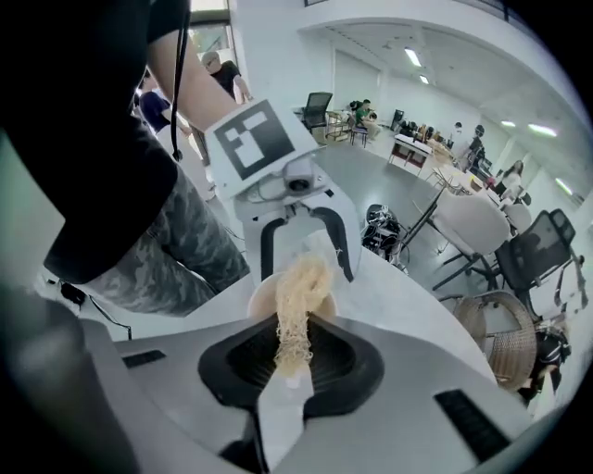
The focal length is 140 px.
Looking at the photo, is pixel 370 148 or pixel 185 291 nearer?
pixel 185 291

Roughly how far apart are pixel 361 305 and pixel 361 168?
2161 mm

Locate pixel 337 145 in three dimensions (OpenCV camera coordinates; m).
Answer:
(0.793, -1.868, 2.346)

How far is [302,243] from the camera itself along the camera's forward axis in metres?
0.27

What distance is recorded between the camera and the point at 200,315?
18.8 centimetres

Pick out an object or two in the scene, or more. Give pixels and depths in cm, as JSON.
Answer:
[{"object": "scrubber", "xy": [301, 287], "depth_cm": 10.1}]

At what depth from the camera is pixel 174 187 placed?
212 mm

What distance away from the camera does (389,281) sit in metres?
0.21

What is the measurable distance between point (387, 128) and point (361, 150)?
2279 mm

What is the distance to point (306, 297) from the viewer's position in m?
0.10

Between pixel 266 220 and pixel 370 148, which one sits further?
pixel 370 148

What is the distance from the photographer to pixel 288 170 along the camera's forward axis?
10.4 centimetres

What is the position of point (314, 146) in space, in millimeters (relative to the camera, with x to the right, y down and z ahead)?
(14, -74, 96)

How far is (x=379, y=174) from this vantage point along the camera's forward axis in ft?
5.65

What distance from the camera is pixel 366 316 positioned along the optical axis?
18.5 centimetres

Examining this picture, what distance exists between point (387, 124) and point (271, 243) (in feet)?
16.94

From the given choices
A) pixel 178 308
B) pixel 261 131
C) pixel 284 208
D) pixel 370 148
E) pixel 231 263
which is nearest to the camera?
pixel 261 131

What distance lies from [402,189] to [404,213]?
50.7 cm
